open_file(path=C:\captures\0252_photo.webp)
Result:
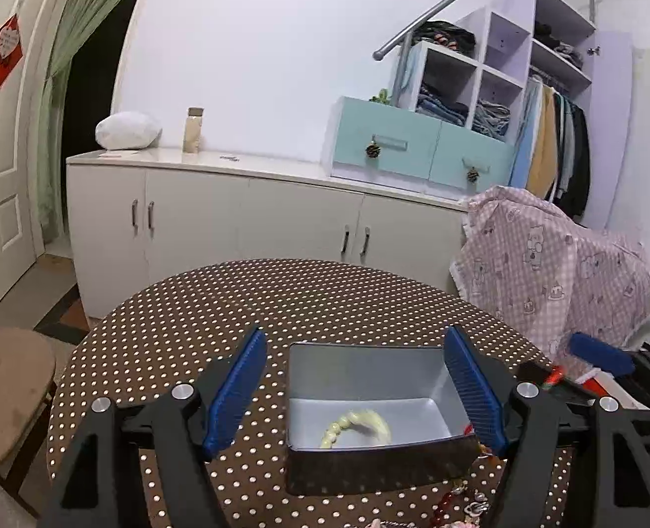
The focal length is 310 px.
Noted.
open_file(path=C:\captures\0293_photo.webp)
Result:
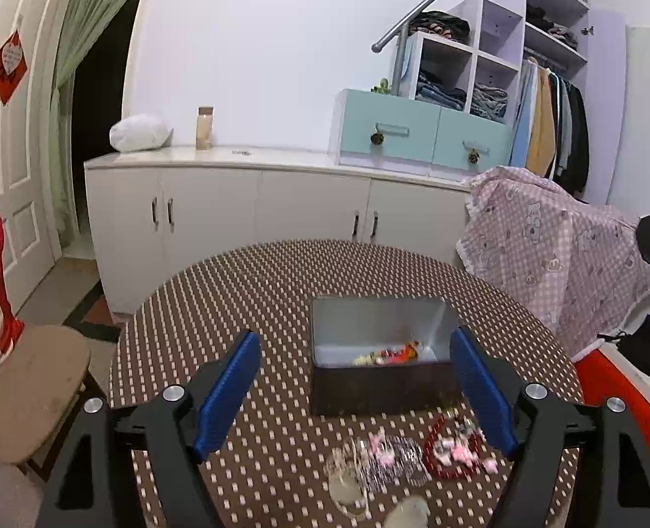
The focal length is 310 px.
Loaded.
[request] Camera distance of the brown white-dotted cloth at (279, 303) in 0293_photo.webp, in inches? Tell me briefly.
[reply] Somewhere near 15.4 in.
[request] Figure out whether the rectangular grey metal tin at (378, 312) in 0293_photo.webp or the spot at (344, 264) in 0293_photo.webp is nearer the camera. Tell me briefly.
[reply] The rectangular grey metal tin at (378, 312) in 0293_photo.webp is the nearer one.
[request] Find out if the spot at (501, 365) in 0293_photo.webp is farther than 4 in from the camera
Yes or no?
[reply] No.
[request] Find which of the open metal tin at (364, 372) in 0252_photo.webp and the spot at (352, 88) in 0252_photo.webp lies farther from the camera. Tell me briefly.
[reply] The spot at (352, 88) in 0252_photo.webp sits farther back.
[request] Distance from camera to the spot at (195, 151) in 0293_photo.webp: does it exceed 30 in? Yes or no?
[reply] Yes.
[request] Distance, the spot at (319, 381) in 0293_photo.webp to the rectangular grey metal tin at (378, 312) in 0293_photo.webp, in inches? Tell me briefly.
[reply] It comes to 4.4 in.
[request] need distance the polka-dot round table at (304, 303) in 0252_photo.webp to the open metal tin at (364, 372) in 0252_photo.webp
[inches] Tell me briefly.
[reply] Looks like 6.9 in.
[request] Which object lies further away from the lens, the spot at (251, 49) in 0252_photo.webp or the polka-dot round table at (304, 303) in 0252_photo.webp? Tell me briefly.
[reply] I think the spot at (251, 49) in 0252_photo.webp.
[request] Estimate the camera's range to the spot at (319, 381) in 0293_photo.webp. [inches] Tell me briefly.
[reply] It's 8.5 in away.
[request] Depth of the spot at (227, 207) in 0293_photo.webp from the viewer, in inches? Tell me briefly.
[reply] It's roughly 40.8 in from the lens.
